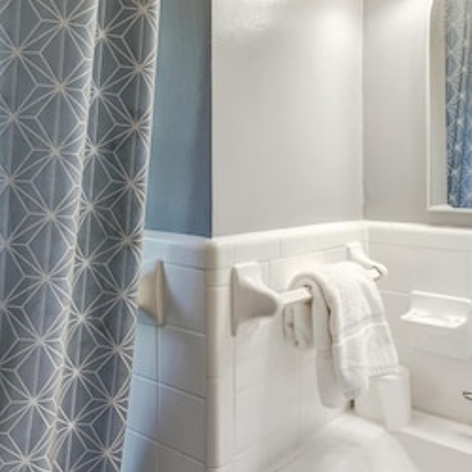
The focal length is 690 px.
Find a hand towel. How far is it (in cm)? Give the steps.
Pixel: (348, 331)
Edges: (338, 263), (355, 395)
Apparent size = sqrt((355 - 338)**2 + (395 - 263)**2) = 133 px
Actual size ~ 19.5 cm
Distance = focal length * actual size / apparent size = 690 * 19.5 / 133 = 101.2 cm
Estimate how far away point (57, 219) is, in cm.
86.5
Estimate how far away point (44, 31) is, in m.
0.87
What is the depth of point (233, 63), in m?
1.01
